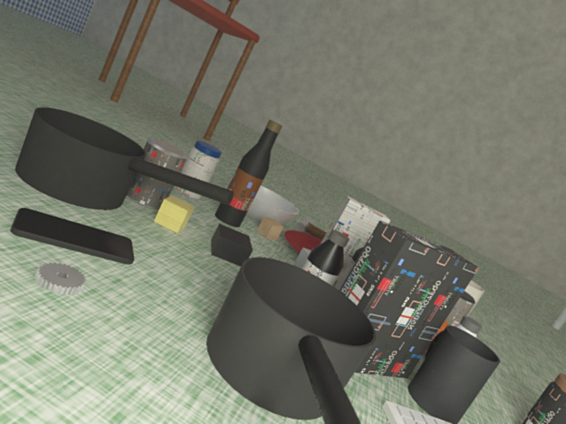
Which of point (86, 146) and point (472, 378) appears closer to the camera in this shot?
point (472, 378)

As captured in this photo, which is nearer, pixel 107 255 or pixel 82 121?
pixel 107 255

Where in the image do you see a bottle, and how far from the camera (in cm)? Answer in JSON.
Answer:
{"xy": [248, 177], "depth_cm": 91.4}

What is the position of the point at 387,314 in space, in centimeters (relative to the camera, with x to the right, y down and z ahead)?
(13.7, 13.3, 58.2)

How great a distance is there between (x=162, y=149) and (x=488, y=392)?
27.74 inches

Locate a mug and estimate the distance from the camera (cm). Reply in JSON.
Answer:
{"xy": [452, 374], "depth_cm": 58.5}

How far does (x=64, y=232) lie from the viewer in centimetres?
56.3

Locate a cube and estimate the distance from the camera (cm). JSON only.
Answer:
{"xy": [269, 228], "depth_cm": 97.7}

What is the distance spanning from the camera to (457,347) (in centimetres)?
58.6

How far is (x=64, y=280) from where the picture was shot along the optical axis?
0.469 meters

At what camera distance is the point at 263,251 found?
2.924 feet

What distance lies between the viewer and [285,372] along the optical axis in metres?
0.435

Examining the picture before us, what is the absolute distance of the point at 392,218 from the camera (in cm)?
245.8

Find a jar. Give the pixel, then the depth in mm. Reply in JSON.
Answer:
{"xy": [200, 166], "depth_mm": 953}

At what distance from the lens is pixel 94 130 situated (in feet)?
2.598

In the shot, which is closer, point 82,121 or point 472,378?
point 472,378

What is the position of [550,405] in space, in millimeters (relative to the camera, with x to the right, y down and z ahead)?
(392, 284, 650)

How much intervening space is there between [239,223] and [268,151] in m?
0.163

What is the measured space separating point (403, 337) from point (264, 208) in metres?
0.484

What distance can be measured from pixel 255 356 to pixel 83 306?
182 mm

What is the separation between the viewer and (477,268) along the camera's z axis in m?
0.625
